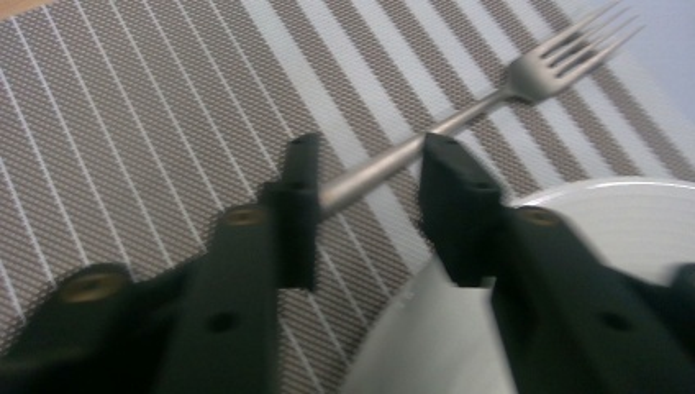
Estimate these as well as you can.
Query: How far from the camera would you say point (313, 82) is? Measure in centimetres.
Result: ~15.1 centimetres.
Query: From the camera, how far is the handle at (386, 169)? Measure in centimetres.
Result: ~14.4 centimetres.
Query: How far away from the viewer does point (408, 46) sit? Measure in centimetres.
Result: ~16.1 centimetres.
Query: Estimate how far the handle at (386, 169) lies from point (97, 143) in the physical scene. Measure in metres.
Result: ~0.113 metres.
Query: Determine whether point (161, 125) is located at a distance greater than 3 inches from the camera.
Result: Yes.
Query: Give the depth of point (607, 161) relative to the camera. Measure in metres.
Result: ~0.156 metres.
